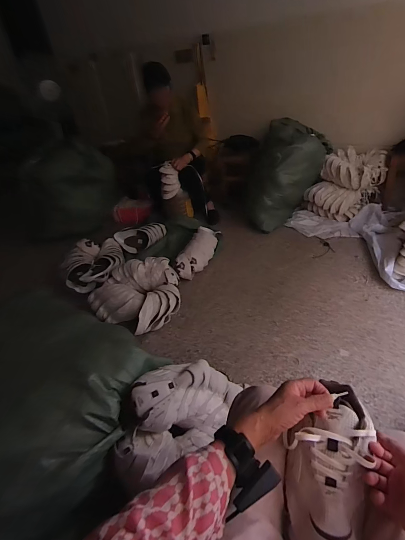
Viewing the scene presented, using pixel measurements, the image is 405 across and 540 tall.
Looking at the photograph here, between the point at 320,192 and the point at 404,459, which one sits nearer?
the point at 404,459

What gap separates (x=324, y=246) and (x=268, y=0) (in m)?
1.71

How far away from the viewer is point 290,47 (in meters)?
2.02

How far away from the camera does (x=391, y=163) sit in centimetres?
166.4

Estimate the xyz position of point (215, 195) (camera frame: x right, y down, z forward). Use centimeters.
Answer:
(10.1, -54.8, 213.7)

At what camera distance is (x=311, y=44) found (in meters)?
1.97

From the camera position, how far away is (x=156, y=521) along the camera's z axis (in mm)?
346

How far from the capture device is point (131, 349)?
89.6cm

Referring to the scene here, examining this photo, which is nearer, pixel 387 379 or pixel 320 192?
pixel 387 379

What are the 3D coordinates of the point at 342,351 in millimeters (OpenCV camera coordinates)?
(528, 303, 1092)

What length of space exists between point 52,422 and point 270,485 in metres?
0.54

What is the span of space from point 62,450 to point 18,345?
0.45 m

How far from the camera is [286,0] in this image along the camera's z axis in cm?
184.4

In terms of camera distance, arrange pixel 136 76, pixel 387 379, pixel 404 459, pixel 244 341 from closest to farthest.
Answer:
1. pixel 404 459
2. pixel 387 379
3. pixel 244 341
4. pixel 136 76

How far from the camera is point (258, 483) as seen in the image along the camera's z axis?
0.42m

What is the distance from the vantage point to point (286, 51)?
2.04 metres

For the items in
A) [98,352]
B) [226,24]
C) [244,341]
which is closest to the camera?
[98,352]

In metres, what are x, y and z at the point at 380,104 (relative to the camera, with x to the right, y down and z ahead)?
(1.277, -1.188, 1.962)

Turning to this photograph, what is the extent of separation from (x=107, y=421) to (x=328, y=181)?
1671 millimetres

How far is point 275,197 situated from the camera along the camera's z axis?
5.682 ft

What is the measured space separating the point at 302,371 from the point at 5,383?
38.93 inches

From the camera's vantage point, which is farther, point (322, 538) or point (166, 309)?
point (166, 309)

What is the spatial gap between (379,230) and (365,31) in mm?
1332
